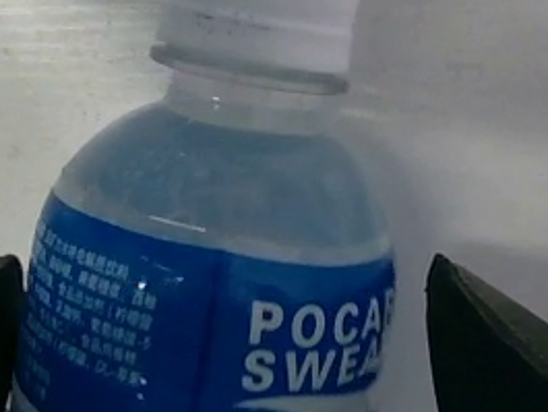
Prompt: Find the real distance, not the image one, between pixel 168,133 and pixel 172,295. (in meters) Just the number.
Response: 0.025

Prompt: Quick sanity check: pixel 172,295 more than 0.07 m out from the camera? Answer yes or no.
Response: Yes.

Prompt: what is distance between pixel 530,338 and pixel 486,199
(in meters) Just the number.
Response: 0.063

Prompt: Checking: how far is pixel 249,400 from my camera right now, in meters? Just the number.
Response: 0.106

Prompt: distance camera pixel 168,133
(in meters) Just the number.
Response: 0.116

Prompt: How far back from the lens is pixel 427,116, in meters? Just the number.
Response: 0.160

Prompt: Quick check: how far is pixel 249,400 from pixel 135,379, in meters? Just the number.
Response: 0.015

